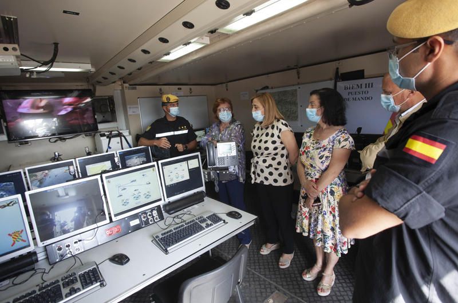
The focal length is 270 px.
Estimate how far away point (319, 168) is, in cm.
169.9
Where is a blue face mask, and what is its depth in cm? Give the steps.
Pixel: (397, 75)
Endpoints: (402, 56), (405, 88)
Size in the image = √((405 − 402)² + (88 − 56)²) = 32 px
True size ≈ 10.4 cm
Depth = focal length × true size / size in the image = 270 × 10.4 / 32 = 87.8 cm
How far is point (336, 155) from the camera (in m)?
1.605
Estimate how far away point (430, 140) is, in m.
0.684
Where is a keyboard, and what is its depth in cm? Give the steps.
Pixel: (186, 231)
Endpoints: (156, 244), (220, 217)
Size in the image = √((220 − 156)² + (244 − 217)²) = 69 px
True size ≈ 40.9 cm
Depth = focal length × true size / size in the image = 270 × 40.9 / 69 = 160.0 cm
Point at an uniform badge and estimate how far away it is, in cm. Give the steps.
Pixel: (425, 148)
Endpoints: (405, 145), (444, 150)
Size in the image = √((444 − 405)² + (150 − 145)²) = 39 px
True size ≈ 10.1 cm
Depth = focal length × true size / size in the image = 270 × 10.1 / 39 = 69.9 cm
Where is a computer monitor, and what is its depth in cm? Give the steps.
Pixel: (66, 209)
Endpoints: (32, 221), (103, 196)
Size in the image = √((103 − 32)² + (221 − 196)²) = 75 px
True size ≈ 39.7 cm
Depth = focal length × true size / size in the image = 270 × 39.7 / 75 = 142.9 cm
